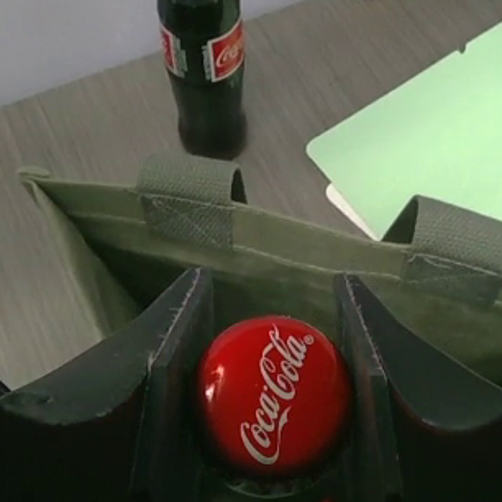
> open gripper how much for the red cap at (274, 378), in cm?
2.4
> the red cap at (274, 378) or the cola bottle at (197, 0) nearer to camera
red cap
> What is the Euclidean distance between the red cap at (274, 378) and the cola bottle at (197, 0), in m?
0.381
